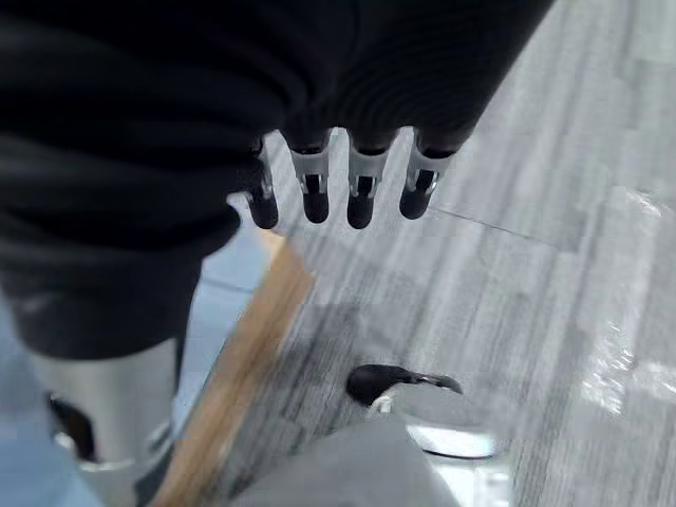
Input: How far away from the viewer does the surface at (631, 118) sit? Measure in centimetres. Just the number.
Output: 57.1
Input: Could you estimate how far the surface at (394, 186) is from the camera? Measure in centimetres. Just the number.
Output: 63.7
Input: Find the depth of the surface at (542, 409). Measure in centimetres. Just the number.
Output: 50.5
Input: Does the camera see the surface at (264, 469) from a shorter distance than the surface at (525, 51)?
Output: Yes.
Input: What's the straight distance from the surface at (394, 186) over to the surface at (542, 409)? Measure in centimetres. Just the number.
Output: 43.8
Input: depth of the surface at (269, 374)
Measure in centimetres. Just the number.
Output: 56.8
